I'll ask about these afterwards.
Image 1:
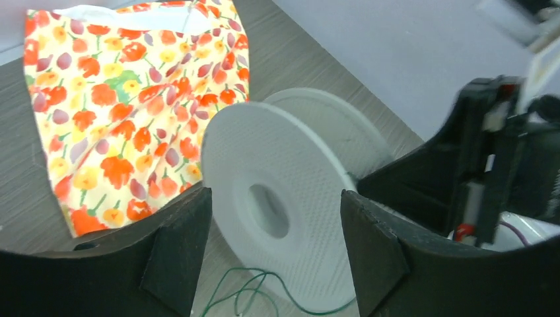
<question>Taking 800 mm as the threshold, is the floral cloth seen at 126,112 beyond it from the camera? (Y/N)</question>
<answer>N</answer>
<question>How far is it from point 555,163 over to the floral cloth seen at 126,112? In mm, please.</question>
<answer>483 mm</answer>
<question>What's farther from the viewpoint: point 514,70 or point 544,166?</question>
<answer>point 514,70</answer>
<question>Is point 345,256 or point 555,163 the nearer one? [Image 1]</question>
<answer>point 555,163</answer>
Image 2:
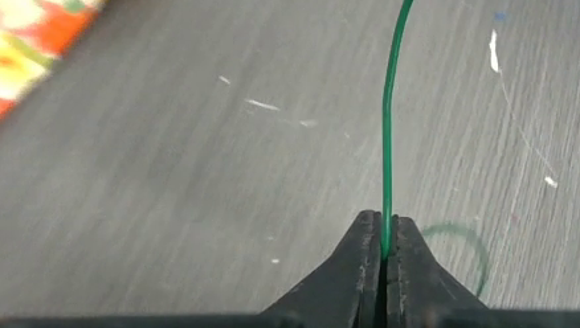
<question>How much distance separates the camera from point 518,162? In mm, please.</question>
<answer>320 mm</answer>
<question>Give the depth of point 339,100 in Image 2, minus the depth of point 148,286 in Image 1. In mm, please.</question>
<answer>246 mm</answer>
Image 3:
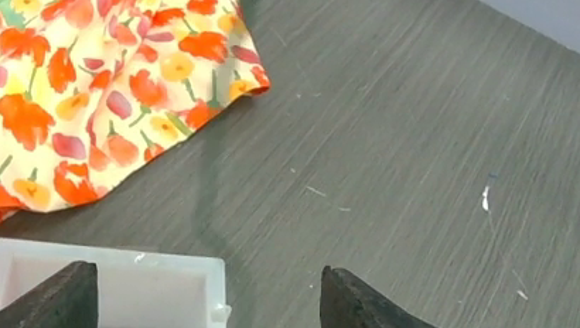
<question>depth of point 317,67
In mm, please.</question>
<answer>583 mm</answer>
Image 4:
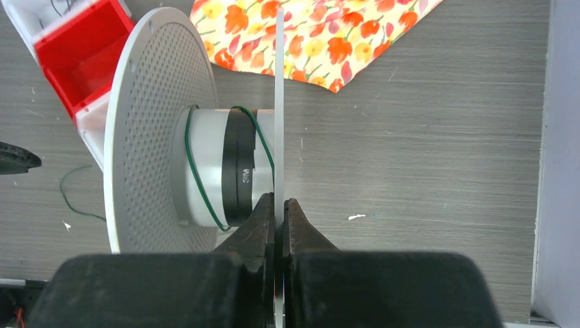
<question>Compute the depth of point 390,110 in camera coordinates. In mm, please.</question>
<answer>479 mm</answer>
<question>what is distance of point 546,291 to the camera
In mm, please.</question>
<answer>470 mm</answer>
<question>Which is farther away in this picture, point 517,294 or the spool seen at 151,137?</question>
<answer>point 517,294</answer>
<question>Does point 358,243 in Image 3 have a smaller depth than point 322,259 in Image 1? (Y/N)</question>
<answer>N</answer>
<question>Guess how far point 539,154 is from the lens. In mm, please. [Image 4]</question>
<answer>466 mm</answer>
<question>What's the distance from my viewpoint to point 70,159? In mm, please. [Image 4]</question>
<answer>514 mm</answer>
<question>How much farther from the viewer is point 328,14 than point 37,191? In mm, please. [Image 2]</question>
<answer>49 mm</answer>
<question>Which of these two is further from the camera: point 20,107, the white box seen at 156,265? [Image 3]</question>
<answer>point 20,107</answer>
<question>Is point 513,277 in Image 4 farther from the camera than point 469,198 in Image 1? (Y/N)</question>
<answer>Y</answer>
